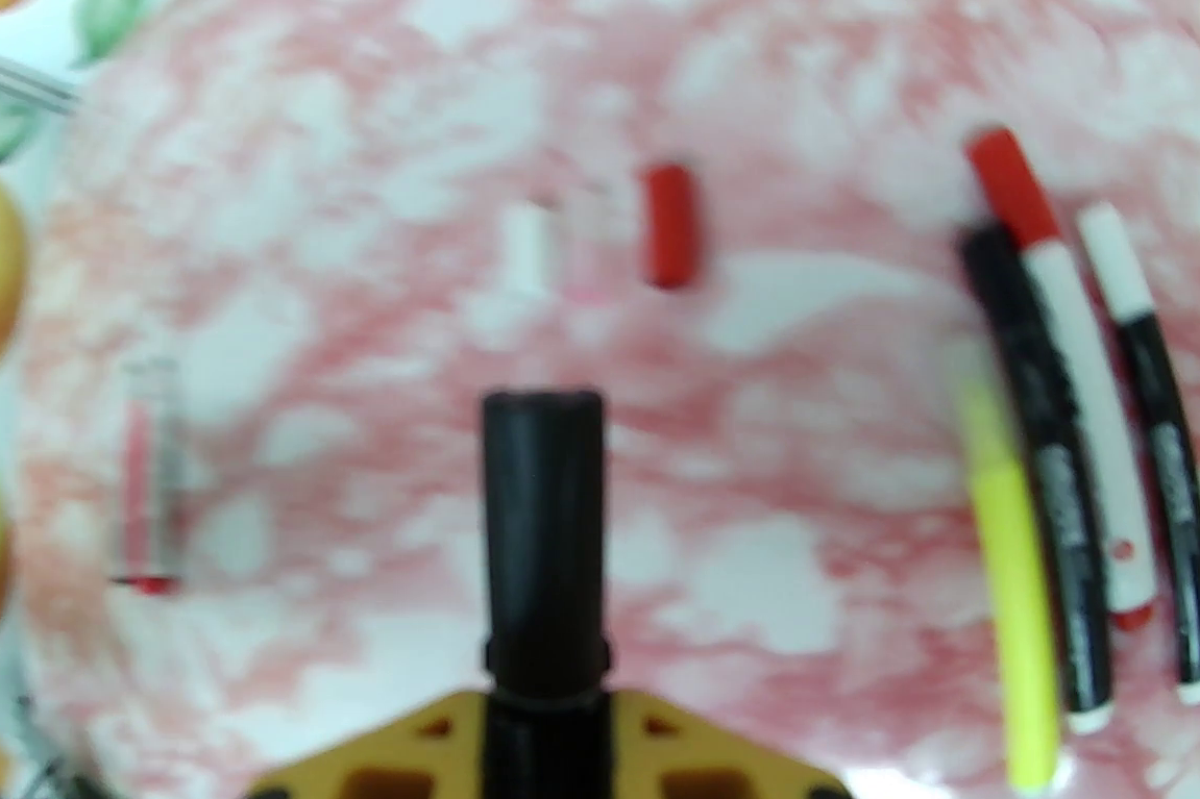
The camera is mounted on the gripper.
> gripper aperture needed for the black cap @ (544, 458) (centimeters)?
1.3 centimeters
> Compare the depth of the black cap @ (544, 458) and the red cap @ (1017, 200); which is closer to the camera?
The black cap
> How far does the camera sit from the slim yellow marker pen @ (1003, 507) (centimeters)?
14.7 centimeters
